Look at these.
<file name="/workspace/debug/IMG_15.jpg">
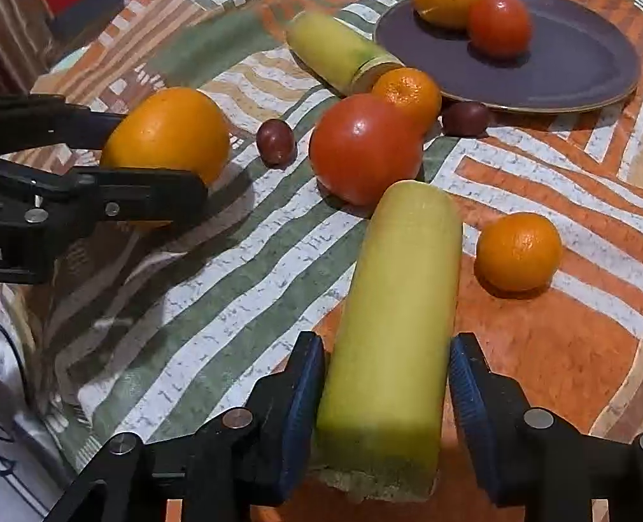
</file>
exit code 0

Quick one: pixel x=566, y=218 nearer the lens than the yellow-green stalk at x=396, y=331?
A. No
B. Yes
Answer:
A. No
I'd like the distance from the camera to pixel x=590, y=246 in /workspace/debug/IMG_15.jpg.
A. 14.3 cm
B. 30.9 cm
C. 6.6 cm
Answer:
A. 14.3 cm
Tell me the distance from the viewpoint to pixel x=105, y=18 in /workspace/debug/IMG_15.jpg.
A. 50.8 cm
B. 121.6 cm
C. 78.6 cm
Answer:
C. 78.6 cm
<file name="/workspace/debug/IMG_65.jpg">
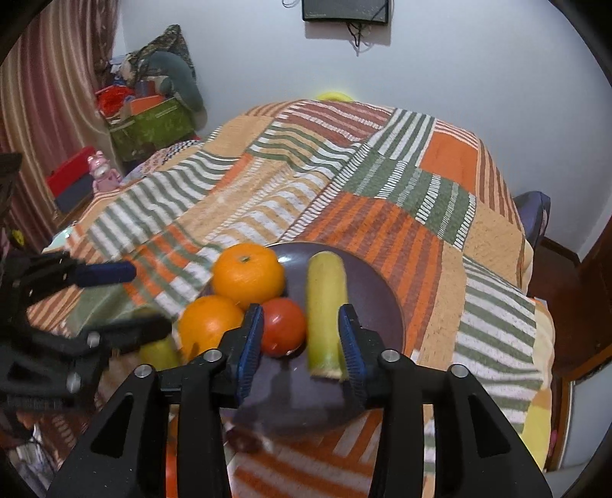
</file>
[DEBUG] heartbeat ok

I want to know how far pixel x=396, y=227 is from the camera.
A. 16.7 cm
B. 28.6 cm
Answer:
B. 28.6 cm
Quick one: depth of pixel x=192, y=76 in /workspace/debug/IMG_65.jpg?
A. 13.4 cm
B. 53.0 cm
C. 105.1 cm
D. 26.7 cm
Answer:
C. 105.1 cm
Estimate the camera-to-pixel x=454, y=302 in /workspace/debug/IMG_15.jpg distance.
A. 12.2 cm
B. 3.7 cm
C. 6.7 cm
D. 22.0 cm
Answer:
A. 12.2 cm
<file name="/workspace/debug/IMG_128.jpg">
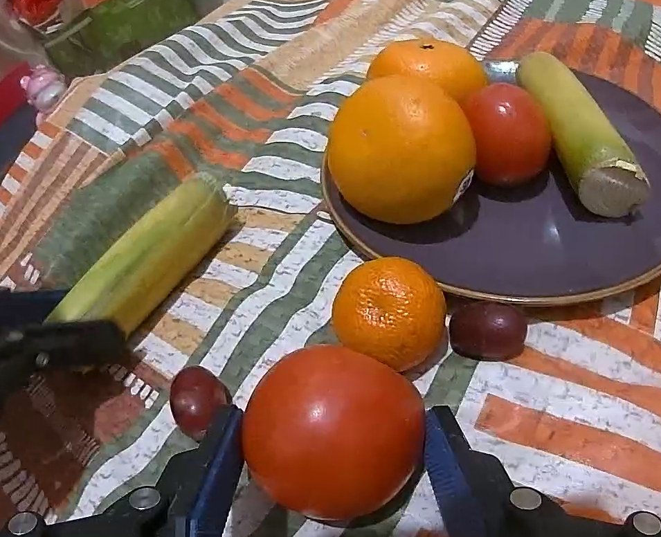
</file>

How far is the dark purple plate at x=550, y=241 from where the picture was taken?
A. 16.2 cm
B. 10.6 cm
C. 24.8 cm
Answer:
A. 16.2 cm
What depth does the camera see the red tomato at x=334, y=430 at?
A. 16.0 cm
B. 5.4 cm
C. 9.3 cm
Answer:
C. 9.3 cm
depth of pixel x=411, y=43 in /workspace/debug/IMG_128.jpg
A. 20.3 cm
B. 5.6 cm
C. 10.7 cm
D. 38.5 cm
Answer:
A. 20.3 cm
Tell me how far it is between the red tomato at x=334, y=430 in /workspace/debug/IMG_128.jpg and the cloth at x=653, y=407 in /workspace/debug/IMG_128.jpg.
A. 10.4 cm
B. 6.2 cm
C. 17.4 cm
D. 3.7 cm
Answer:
A. 10.4 cm
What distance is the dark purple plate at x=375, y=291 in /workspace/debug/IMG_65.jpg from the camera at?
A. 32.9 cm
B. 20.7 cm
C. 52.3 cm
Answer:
B. 20.7 cm
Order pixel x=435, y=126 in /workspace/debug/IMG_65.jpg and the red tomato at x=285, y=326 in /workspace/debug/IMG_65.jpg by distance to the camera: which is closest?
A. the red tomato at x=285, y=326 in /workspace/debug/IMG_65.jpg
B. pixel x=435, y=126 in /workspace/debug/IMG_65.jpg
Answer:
A. the red tomato at x=285, y=326 in /workspace/debug/IMG_65.jpg
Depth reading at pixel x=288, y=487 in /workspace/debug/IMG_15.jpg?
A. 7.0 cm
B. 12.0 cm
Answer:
A. 7.0 cm
